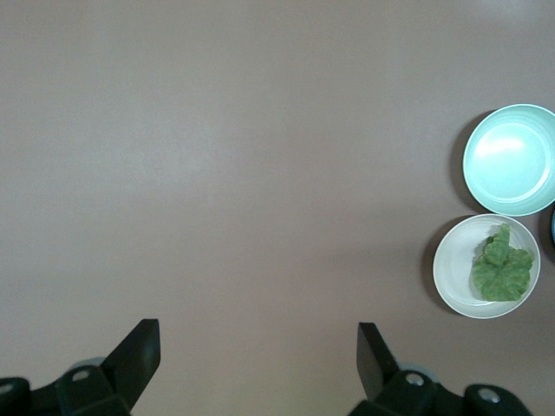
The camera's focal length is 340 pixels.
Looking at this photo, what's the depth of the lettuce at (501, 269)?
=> 62.2 centimetres
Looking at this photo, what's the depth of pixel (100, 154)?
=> 60.9 centimetres
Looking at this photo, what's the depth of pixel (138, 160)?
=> 61.1 centimetres
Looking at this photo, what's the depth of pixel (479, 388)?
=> 9.8 centimetres
